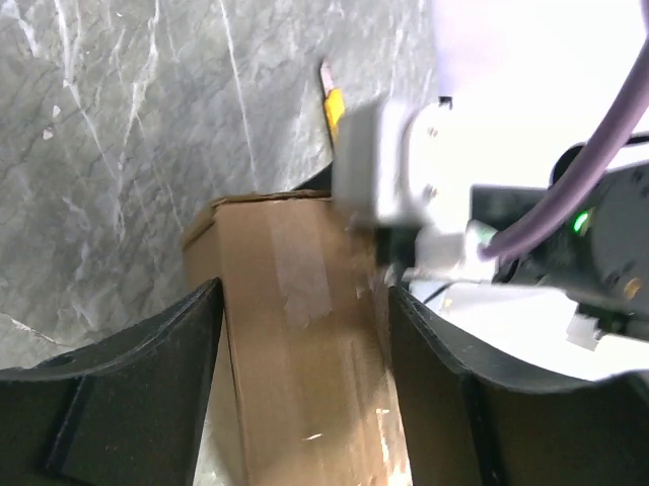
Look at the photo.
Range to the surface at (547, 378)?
6.6 cm
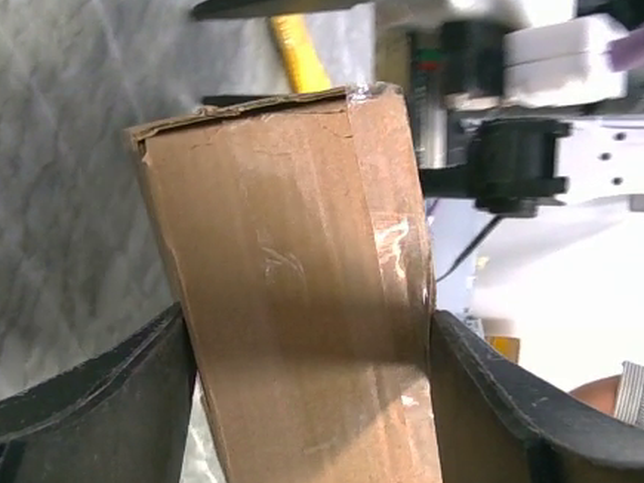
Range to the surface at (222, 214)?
13.0 cm
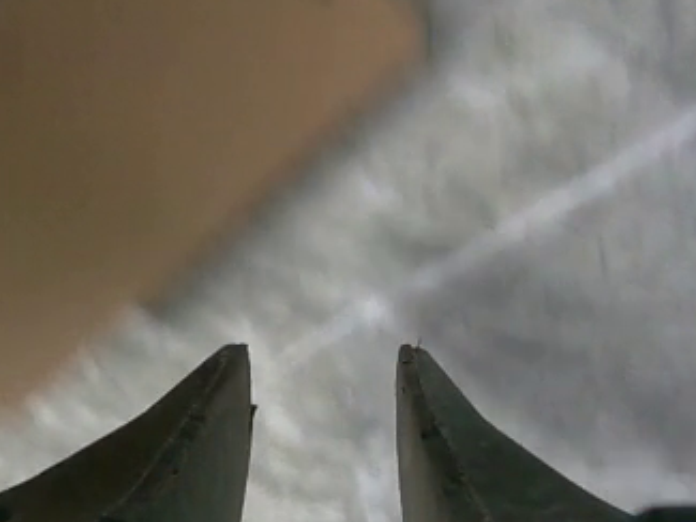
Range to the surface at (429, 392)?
11.8 cm
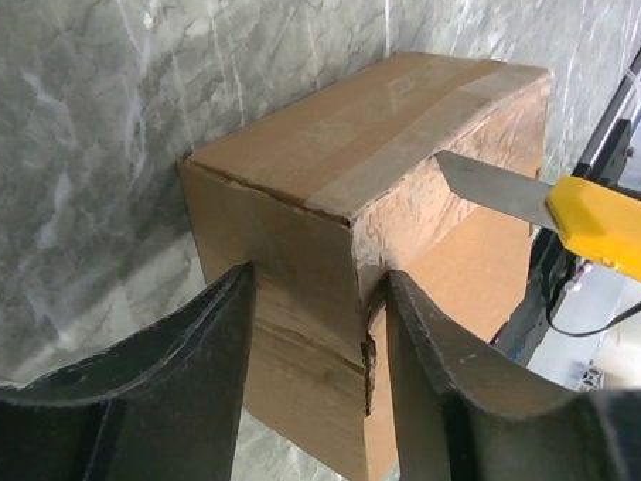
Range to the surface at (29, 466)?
5.0 cm
